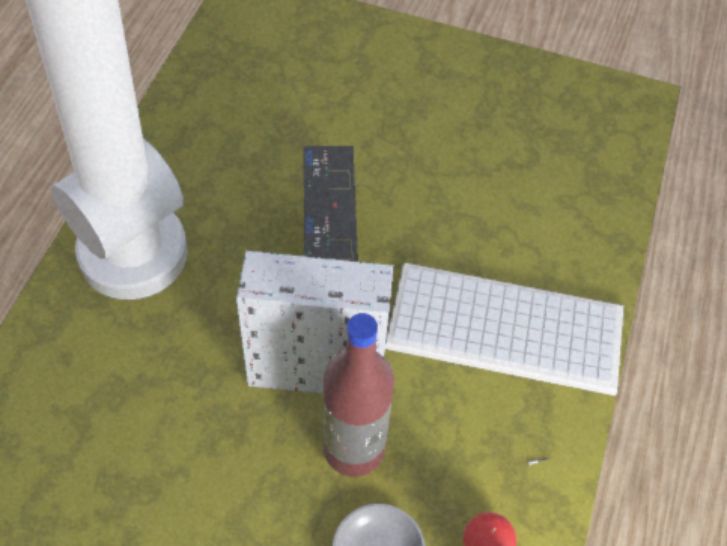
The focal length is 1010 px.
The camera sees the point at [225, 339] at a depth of 1.32 m.
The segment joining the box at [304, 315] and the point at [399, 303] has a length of 0.25 m.
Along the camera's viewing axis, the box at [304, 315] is 1.12 m out.
